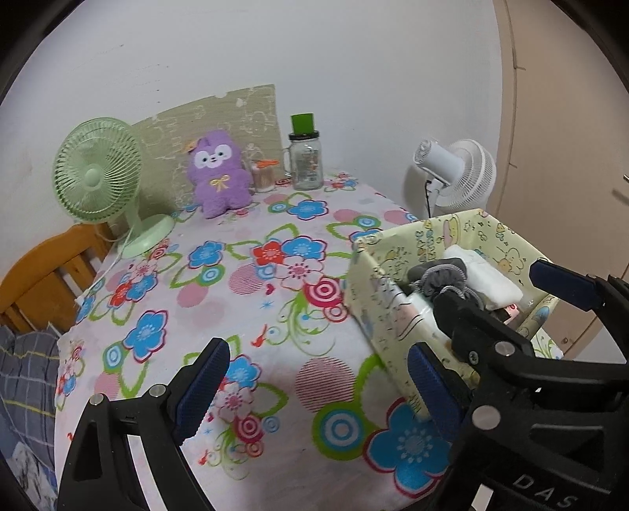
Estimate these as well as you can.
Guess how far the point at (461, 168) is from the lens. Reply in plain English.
The point at (461, 168) sits 61.4 centimetres from the camera.
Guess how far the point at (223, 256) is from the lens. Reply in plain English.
The point at (223, 256) sits 38.3 centimetres from the camera.
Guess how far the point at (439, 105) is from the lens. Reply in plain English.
The point at (439, 105) sits 65.0 centimetres from the camera.
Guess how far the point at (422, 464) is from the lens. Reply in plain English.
The point at (422, 464) sits 14.2 centimetres from the camera.
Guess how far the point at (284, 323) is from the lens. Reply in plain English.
The point at (284, 323) sits 27.3 centimetres from the camera.
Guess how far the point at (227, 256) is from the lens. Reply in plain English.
The point at (227, 256) sits 38.2 centimetres from the camera.
